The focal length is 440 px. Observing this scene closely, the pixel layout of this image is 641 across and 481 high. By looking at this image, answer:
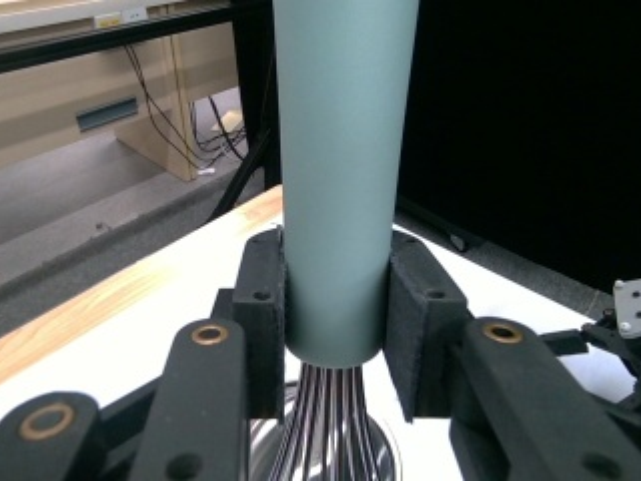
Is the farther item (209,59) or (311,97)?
(209,59)

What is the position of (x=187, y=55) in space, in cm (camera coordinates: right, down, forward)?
(-46.7, -64.8, 147.6)

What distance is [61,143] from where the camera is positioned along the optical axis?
128.9 cm

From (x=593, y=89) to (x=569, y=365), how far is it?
1.886 feet

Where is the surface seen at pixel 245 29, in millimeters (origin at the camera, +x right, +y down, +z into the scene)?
(-229, -640, 1292)

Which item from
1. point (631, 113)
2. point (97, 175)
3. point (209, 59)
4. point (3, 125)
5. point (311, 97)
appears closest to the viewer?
point (311, 97)

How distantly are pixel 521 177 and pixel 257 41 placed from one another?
2.859 ft

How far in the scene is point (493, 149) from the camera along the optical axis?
944 mm

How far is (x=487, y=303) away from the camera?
500 millimetres

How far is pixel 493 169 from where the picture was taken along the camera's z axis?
0.96 meters

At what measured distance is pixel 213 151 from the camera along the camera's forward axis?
1.92 metres

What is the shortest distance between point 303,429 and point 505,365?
0.148 feet

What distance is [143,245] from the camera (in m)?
1.45

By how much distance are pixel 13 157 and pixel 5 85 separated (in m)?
0.21

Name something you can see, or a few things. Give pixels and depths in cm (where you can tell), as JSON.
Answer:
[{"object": "wires", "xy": [327, 421]}, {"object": "teal handle", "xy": [341, 171], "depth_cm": 7.7}]

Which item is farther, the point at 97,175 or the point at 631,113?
the point at 97,175

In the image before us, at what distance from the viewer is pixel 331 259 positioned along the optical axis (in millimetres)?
85

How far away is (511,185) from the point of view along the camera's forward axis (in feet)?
3.15
